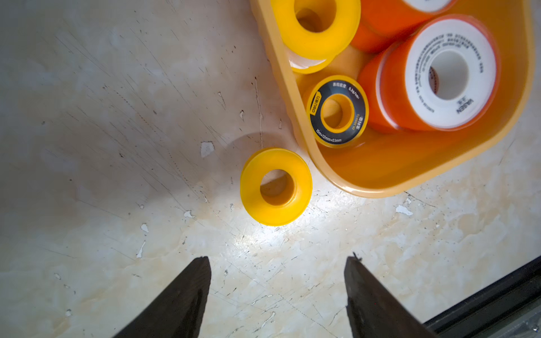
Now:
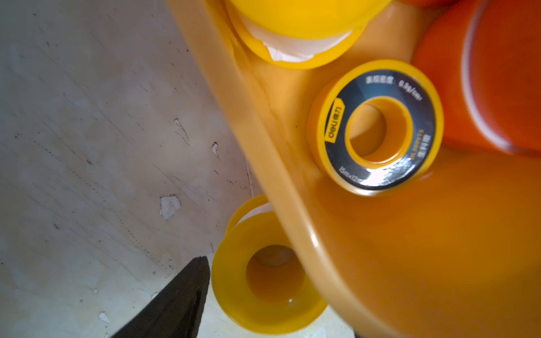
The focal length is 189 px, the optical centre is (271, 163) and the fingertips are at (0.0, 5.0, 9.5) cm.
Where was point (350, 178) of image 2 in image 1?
[322, 136]
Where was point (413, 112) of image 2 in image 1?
[355, 104]
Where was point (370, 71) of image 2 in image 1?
[335, 80]
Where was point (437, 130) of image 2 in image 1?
[366, 115]
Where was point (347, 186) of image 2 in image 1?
[320, 141]
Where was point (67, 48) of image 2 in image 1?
[153, 36]
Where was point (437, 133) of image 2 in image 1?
[365, 117]
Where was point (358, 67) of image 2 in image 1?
[329, 77]
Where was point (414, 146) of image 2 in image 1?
[354, 122]
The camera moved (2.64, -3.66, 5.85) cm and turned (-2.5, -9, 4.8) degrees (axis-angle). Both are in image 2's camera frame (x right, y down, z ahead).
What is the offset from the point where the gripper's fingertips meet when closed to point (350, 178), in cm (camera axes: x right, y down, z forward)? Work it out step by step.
In image 1: (322, 136)
Lens distortion: small
Corrected for the turn = (322, 136) rotated by (2.5, 9, -4.8) degrees = (353, 120)
Parallax in y = 120 - 178 = -58 px
Pixels from centre = 120 - 163 = -43 px
Depth = (focal length × move down - pixels from centre × move ahead) / parallax = (189 × (-3.66) - (-43) × 5.85) / (-58) = (-691.74 - (-251.55)) / (-58) = -440.19 / (-58) = 7.6 cm
Right of the camera = (x - centre x) × depth / focal length = (350 - 271) × 7.6 / 189 = 3.2 cm
Down from the camera = (y - centre y) × depth / focal length = (178 - 163) × 7.6 / 189 = 0.6 cm
From the fingertips = (right, down, depth) - fingertips = (3.2, 0.6, 7.6) - (0.0, 5.0, 9.5) = (3.2, -4.4, -1.9) cm
Would the fingertips close on that exact spot? no
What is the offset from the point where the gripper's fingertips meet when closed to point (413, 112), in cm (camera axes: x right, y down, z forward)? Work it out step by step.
In image 1: (355, 104)
Lens distortion: small, but non-square pixels can throw off triangulation
Depth by eye ≈ 7.9 cm
Right of the camera = (x - centre x) × depth / focal length = (413 - 271) × 7.9 / 189 = 5.9 cm
Down from the camera = (y - centre y) × depth / focal length = (112 - 163) × 7.9 / 189 = -2.1 cm
From the fingertips = (right, down, depth) - fingertips = (5.9, -2.1, 7.9) - (0.0, 5.0, 9.5) = (5.9, -7.1, -1.6) cm
Would the fingertips close on that exact spot? no
